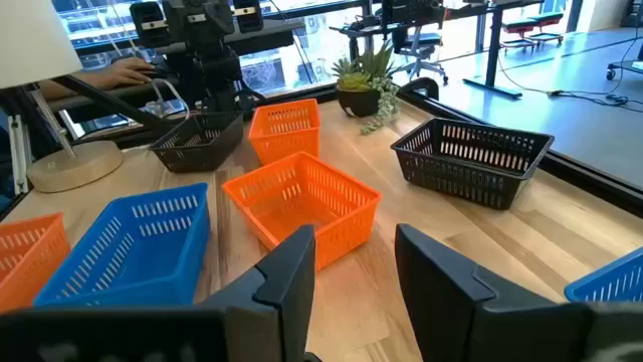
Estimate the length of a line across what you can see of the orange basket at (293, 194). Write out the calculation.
Physical span ~ 16.0 cm
Opposite edges: (241, 176), (364, 242)
Span in pixels = sqrt((364 - 241)**2 + (242 - 176)**2) = 140 px
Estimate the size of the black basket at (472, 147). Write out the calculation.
Physical span ~ 14.7 cm
Opposite edges: (396, 152), (532, 173)
Span in pixels = sqrt((532 - 396)**2 + (173 - 152)**2) = 138 px
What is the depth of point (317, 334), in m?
0.264
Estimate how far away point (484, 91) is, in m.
3.295
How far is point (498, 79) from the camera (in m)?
3.477
